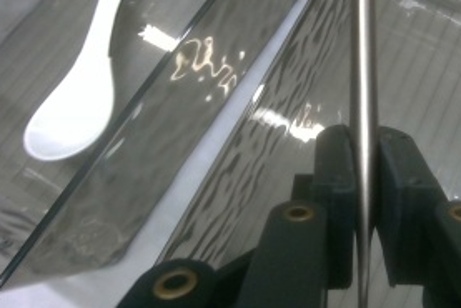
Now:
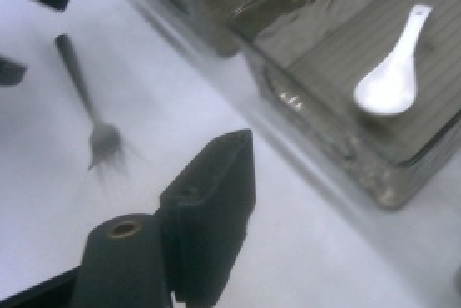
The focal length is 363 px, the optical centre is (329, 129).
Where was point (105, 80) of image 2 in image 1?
out of view
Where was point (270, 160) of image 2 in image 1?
out of view
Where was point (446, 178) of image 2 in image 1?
[171, 206]
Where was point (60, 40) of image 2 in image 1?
out of view
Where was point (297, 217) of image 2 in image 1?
out of view
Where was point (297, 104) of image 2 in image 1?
out of view
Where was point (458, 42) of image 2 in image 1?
[180, 13]
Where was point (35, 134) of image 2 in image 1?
out of view
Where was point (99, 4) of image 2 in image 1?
out of view
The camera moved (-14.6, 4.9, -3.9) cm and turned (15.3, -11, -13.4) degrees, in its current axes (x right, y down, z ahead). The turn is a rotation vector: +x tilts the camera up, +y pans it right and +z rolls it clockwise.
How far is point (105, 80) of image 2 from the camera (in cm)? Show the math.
Same point in image 1: out of view, so can't triangulate
Depth: about 32.1 cm
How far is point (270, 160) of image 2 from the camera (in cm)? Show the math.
Same point in image 1: out of view, so can't triangulate
Depth: about 26.5 cm
